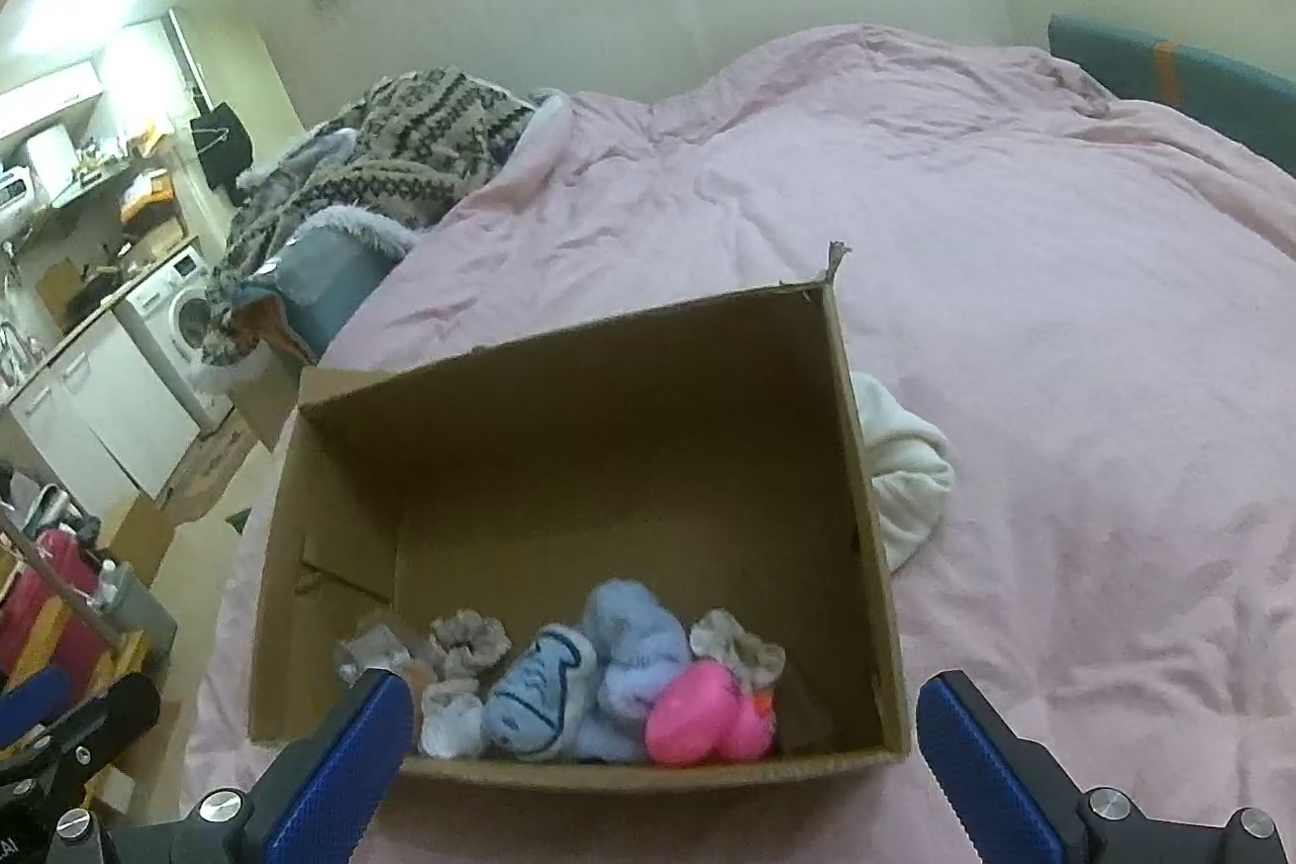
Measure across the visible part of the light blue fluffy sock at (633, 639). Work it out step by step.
Real size ≈ 4.8 cm
Endpoints: (597, 696), (658, 602)
Apparent size = √((658 − 597)² + (696 − 602)²) = 112 px
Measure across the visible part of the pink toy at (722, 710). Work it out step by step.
Real size ≈ 4.7 cm
Endpoints: (650, 715), (770, 707)
Apparent size = √((770 − 650)² + (715 − 707)²) = 120 px
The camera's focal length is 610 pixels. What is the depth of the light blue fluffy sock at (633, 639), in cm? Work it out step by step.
Distance = focal length × real size / apparent size = 610 × 4.8 / 112 = 26.1 cm
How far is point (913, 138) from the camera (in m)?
0.869
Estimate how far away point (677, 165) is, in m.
1.020
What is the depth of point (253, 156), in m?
2.313
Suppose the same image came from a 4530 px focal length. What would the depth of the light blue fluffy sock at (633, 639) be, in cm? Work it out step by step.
Distance = focal length × real size / apparent size = 4530 × 4.8 / 112 = 194.1 cm
